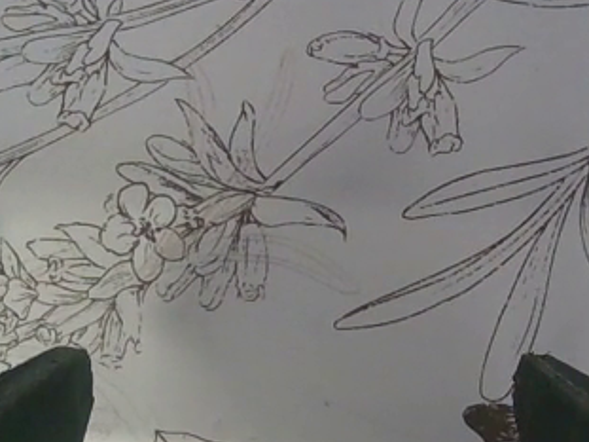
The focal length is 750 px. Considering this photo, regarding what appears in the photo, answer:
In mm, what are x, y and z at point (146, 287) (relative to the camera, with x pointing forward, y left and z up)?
(175, 35, -16)

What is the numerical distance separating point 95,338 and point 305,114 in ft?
0.236

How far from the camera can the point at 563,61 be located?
0.166m

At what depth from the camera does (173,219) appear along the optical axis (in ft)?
0.573

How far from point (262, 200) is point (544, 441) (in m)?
0.081

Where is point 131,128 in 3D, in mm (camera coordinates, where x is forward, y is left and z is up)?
(176, 38, 21)

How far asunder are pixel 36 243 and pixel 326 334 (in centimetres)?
7.2

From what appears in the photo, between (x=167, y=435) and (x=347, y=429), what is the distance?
0.139ft

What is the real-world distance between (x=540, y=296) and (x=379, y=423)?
4.6 centimetres

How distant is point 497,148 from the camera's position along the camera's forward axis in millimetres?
167

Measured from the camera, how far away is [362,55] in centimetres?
17.1

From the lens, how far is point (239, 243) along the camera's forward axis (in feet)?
0.566

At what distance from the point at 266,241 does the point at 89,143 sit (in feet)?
0.156

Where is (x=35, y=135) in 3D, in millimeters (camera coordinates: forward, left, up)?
(179, 61, 20)

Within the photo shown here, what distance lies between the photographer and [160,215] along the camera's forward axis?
175 mm

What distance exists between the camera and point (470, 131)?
16.8 cm

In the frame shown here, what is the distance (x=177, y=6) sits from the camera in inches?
6.94

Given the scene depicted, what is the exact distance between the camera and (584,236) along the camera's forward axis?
164mm
